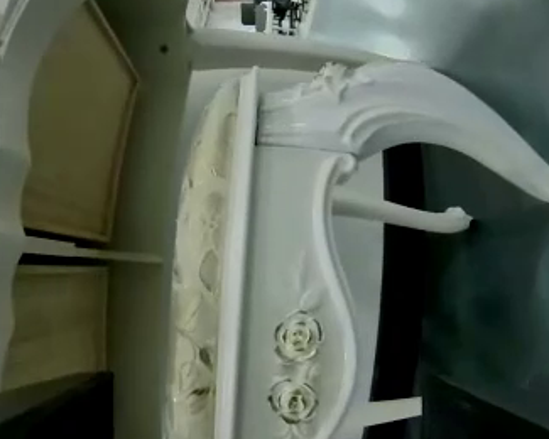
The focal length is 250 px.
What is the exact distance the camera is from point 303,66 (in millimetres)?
526

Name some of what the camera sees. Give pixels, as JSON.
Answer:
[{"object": "stool", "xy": [284, 370]}]

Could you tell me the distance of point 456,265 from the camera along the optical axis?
0.416 meters

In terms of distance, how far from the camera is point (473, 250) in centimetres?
38.3

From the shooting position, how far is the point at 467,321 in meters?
0.367

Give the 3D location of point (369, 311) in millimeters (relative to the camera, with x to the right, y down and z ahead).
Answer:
(196, 185, 487)

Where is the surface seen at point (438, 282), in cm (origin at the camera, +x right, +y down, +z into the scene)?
(32.8, 11.8, 45.4)

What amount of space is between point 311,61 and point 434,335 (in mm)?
618

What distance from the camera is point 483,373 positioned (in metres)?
0.302

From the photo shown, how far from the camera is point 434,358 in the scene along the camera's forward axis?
41.7 cm

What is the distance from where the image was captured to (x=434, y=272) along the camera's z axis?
468 mm

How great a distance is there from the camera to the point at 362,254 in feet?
1.670
